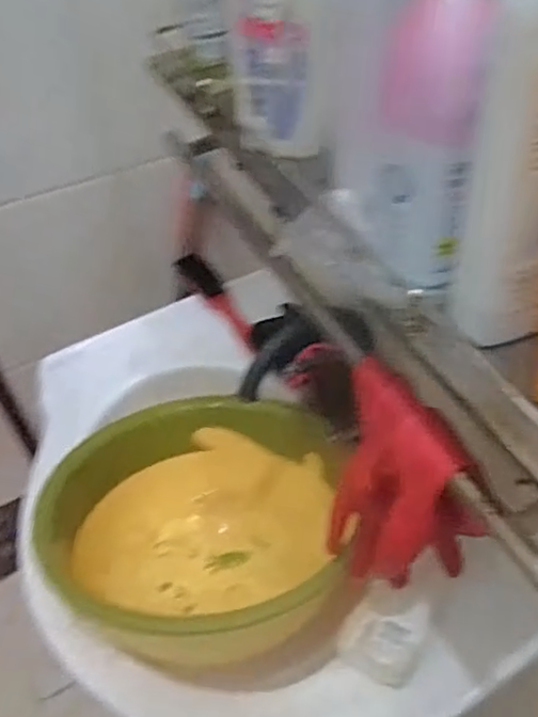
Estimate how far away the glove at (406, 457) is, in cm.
54.0
